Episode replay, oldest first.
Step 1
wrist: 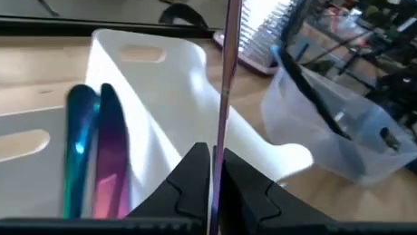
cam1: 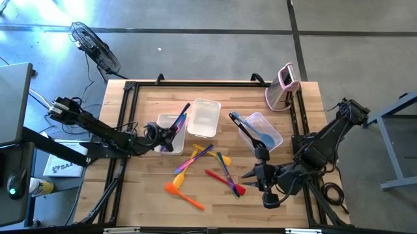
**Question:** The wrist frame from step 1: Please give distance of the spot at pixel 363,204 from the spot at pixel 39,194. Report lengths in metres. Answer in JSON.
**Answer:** {"answer_m": 0.377}

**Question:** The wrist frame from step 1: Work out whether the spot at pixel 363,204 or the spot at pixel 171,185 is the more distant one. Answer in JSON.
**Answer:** {"answer": "spot at pixel 363,204"}

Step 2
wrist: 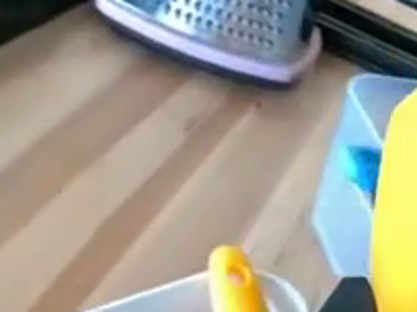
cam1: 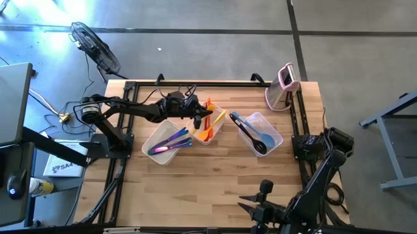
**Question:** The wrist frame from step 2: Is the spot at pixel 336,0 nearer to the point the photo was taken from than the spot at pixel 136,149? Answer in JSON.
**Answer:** {"answer": false}

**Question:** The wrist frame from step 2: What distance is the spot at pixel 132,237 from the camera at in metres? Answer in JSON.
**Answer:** {"answer_m": 0.318}

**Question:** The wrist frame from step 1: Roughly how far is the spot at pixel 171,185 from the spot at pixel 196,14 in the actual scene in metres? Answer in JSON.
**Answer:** {"answer_m": 0.595}

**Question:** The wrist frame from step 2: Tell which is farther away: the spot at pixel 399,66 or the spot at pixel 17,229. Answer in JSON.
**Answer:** {"answer": "spot at pixel 399,66"}

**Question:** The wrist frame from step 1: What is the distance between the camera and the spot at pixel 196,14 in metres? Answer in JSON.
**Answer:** {"answer_m": 0.619}

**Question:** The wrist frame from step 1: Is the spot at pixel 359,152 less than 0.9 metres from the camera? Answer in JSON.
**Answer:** {"answer": true}

